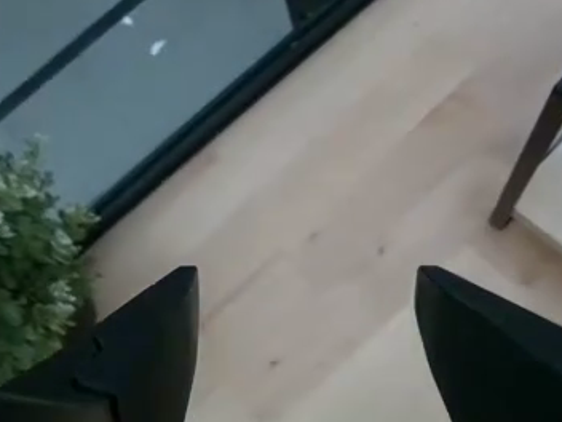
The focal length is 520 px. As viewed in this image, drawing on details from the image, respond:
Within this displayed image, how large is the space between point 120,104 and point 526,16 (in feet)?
4.293

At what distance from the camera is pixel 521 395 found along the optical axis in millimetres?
73

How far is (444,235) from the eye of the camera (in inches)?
14.97

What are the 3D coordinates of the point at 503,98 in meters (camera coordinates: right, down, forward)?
(0.174, -0.088, 0.406)

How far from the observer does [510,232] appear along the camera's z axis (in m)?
0.373

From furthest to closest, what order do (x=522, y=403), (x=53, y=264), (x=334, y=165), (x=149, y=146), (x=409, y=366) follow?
(x=149, y=146)
(x=334, y=165)
(x=409, y=366)
(x=53, y=264)
(x=522, y=403)

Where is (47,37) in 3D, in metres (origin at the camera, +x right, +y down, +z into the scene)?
(-0.796, -0.589, 1.702)

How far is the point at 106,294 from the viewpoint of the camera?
41.3 centimetres

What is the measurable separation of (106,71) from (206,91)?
0.368 metres

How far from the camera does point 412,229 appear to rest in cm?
38.6

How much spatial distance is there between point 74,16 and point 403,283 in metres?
1.704

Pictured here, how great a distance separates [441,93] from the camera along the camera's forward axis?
16.46 inches

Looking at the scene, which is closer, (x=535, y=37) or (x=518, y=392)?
(x=518, y=392)

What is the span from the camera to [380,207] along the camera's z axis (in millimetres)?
396

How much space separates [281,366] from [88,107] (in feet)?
4.571

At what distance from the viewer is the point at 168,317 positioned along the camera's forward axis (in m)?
0.080

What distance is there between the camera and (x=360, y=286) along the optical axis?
37.8cm

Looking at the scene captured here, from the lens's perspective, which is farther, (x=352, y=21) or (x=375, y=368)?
(x=352, y=21)

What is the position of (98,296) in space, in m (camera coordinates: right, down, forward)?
(-0.148, 0.069, 0.414)

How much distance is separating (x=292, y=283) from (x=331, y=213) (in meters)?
0.062

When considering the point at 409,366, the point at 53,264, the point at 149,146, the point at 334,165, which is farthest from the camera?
the point at 149,146

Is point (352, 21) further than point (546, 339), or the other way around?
point (352, 21)

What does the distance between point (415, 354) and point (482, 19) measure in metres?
0.279
